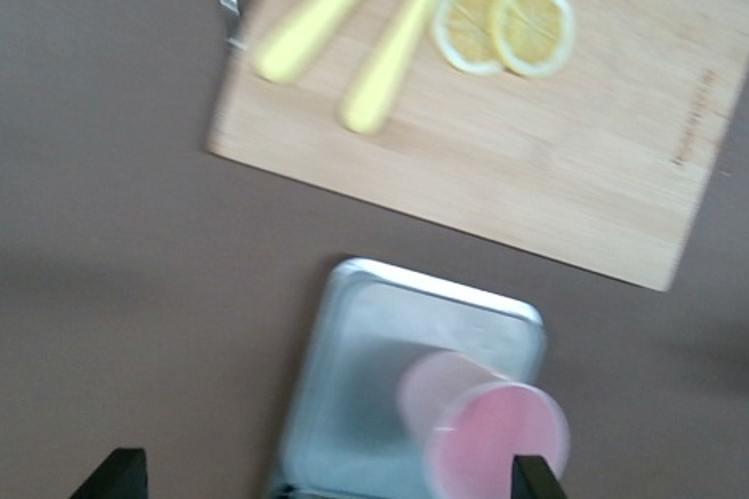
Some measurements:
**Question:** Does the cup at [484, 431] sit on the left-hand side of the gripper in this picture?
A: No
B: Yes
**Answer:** A: No

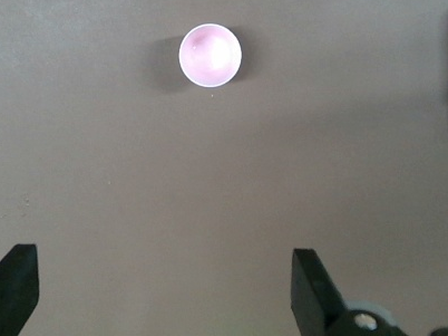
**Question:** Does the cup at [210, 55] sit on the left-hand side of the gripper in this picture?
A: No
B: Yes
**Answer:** A: No

